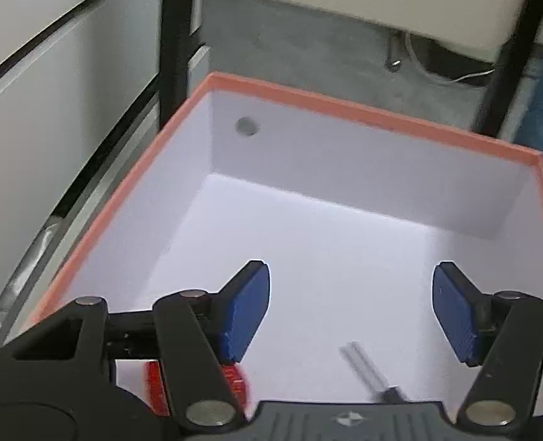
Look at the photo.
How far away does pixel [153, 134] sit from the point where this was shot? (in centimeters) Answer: 75.1cm
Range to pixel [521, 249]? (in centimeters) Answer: 37.1cm
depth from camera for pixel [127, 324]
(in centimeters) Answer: 10.1cm
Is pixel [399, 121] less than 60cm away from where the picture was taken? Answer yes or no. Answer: yes
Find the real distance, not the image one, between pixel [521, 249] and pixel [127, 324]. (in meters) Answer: 0.366m
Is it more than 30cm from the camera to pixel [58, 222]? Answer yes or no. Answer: yes
